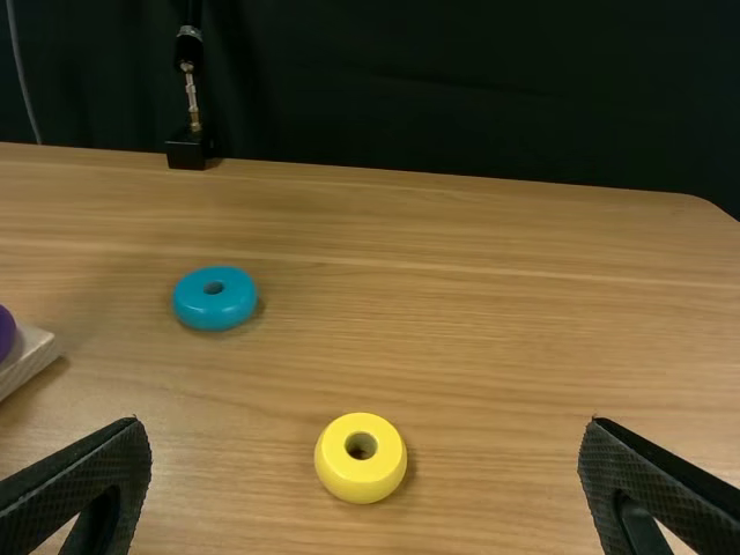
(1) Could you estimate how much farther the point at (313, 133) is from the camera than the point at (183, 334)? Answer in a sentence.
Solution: The gap is 14.5in.
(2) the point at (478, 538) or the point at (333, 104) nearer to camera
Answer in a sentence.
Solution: That would be the point at (478, 538).
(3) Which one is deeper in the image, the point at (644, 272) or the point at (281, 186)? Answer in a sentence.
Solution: I think the point at (281, 186).
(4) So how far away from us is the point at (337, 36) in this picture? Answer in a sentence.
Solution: Its depth is about 24.4in.
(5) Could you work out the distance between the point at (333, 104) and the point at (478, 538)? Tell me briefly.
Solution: Somewhere around 23.7in.
